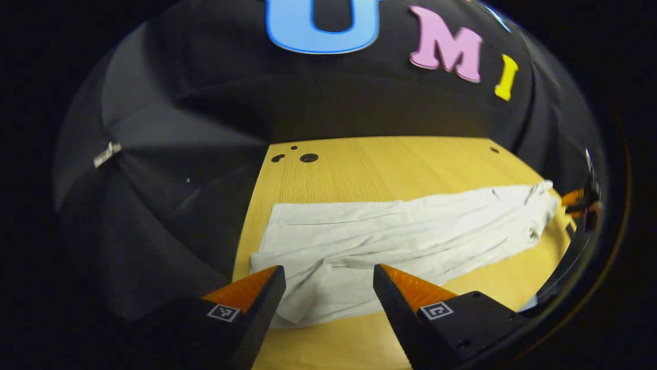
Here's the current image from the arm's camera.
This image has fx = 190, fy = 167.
Could you estimate how far the point at (275, 300) is from the camera, in centimeters? Just the number. -> 10.0
Which is further off, the point at (349, 281) or the point at (218, 210)? -> point at (218, 210)
closer to camera: the point at (193, 155) or the point at (325, 324)? -> point at (325, 324)
What's the camera depth reading for the point at (454, 261), in centimeters? Just the number. -> 22.6
Find the depth of the point at (262, 214). In centimeters, please. Just the number. -> 33.7
Next, the distance between the point at (325, 324) and the point at (349, 281). In centimeters, please. Just the number. -> 7.7
